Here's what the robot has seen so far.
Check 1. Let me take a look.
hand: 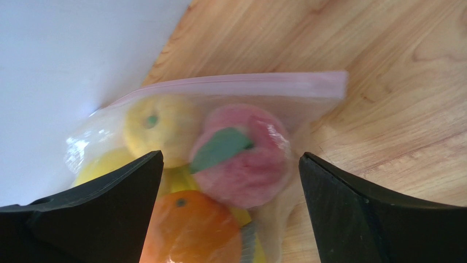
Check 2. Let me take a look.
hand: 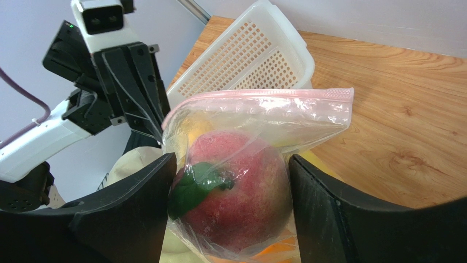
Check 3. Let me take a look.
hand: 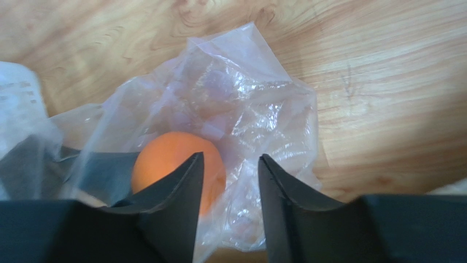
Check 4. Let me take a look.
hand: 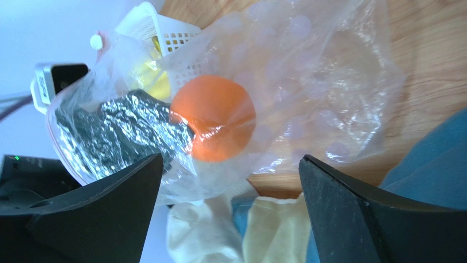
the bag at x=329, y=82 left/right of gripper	Right
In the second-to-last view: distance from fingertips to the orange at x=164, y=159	5.2 cm
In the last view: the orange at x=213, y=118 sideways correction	Left 1.2 cm
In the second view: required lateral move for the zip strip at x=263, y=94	Right
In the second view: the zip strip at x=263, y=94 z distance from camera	13.9 cm
